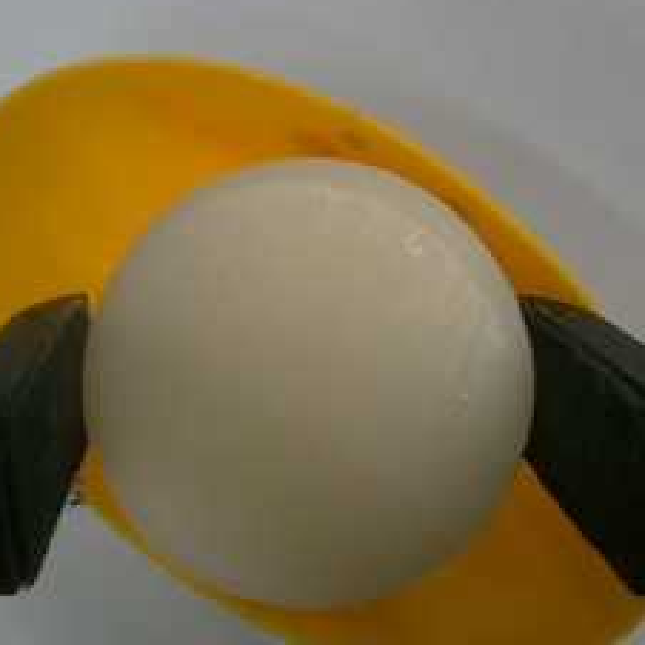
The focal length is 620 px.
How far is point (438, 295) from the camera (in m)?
0.081
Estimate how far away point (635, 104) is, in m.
0.142
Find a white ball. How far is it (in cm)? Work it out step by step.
Position in the image: (306, 369)
Endpoints: (84, 383), (532, 383)
Size in the image = 532 - 84 = 448 px
Actual size ≈ 6.3 cm
Depth = focal length · actual size / size in the image = 620 · 6.3 / 448 = 8.7 cm
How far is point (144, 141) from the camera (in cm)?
11.7
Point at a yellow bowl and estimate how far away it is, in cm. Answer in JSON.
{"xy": [118, 129], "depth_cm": 11.5}
